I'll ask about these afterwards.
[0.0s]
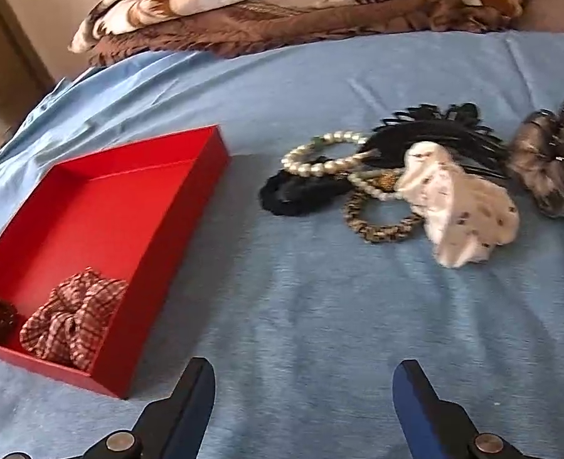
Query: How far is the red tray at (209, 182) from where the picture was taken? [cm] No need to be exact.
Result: 31
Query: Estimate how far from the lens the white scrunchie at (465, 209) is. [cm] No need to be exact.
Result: 18
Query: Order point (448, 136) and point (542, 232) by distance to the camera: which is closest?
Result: point (542, 232)
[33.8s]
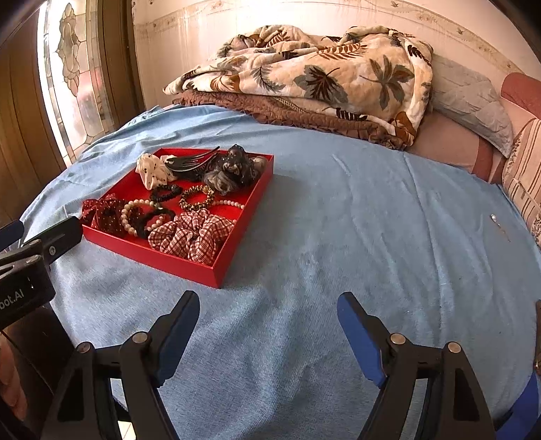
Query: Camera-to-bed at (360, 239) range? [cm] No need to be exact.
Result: 26
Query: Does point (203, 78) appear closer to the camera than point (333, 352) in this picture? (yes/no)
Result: No
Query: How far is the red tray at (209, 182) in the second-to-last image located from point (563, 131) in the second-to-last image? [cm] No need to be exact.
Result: 27
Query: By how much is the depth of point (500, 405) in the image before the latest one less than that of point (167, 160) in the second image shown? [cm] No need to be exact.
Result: 20
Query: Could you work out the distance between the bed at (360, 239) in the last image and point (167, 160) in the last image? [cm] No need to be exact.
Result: 33
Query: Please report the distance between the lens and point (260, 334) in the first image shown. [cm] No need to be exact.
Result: 21
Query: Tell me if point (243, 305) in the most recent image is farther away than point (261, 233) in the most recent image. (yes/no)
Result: No
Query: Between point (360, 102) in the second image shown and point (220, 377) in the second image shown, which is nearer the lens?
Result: point (220, 377) in the second image shown
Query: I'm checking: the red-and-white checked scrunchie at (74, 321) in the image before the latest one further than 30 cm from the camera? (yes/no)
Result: No
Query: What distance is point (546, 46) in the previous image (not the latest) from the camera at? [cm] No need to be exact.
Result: 36
